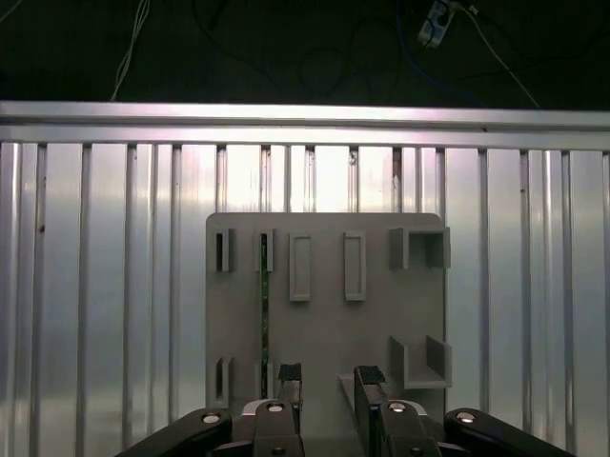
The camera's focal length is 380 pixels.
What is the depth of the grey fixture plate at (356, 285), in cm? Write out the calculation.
True size ≈ 20.6 cm
Edge pixels: (207, 326), (443, 326)
Apparent size = 443 - 207 = 236 px
Depth = focal length · true size / apparent size = 380 · 20.6 / 236 = 33.2 cm
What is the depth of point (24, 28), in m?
1.167
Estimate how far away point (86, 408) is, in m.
0.326
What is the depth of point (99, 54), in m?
1.167
